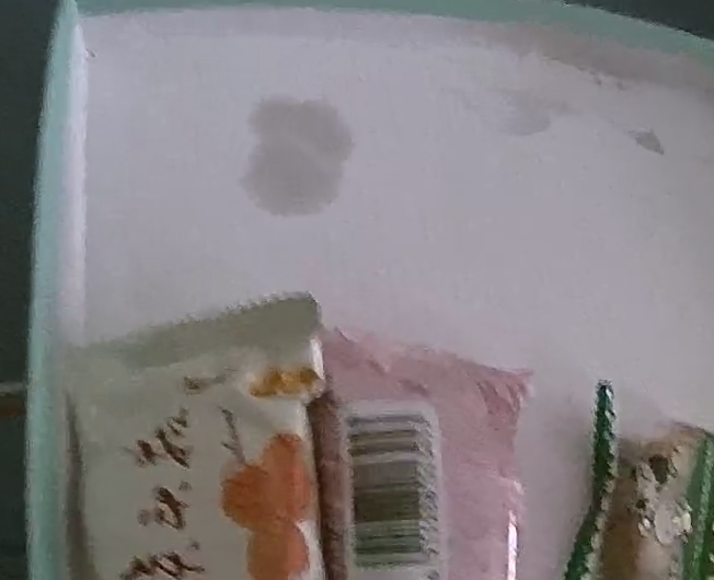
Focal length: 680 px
> Could you estimate how far pixel (66, 375) is from the camera?
[A] 3 inches
[B] 6 inches
B
> Quick one: depth of pixel (241, 435)?
[A] 11 inches
[B] 3 inches
[C] 5 inches
[D] 1 inch
C
> Give me the depth of pixel (7, 571).
[A] 8 inches
[B] 12 inches
[C] 5 inches
C
> Seen from the camera, which is farther off, pixel (390, 507) or pixel (514, 59)?
[A] pixel (514, 59)
[B] pixel (390, 507)
A
> Distance between pixel (153, 389) and pixel (241, 435) please
(in inches) Roughly is fine.
1 inch.
> How far is it from pixel (7, 571) over to pixel (390, 507)?
[A] 8 inches
[B] 4 inches
[C] 15 inches
[D] 30 inches
B
> What's the distance from my viewpoint to pixel (153, 389)?
[A] 6 inches
[B] 2 inches
[C] 4 inches
A
